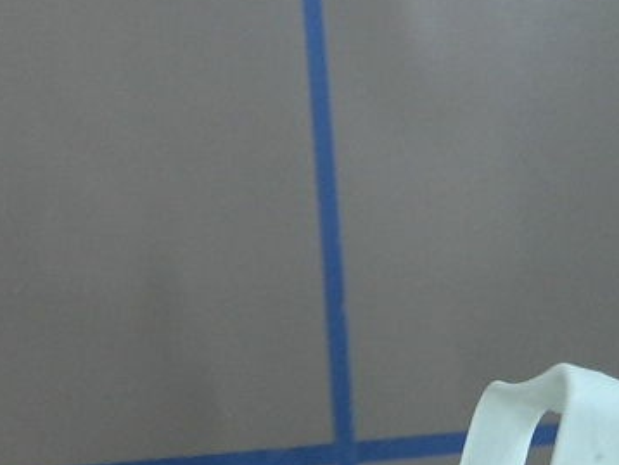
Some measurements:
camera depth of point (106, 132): 378 millimeters
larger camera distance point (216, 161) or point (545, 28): Point (545, 28)
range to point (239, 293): 373 millimeters
